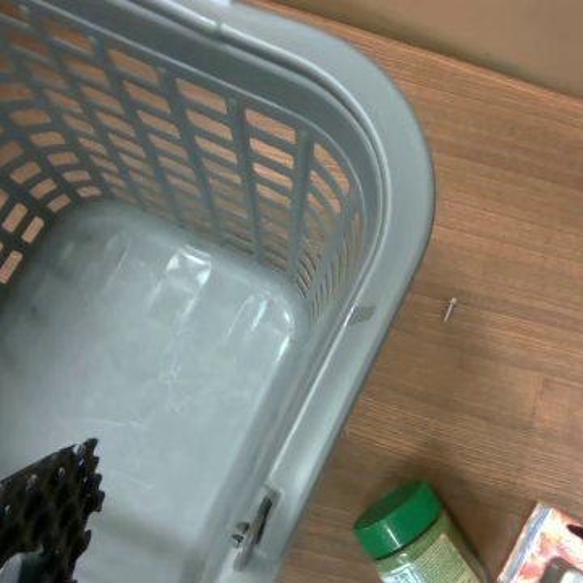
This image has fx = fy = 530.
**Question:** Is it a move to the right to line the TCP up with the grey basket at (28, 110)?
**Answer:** no

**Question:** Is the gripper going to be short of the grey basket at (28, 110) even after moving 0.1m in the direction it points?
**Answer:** yes

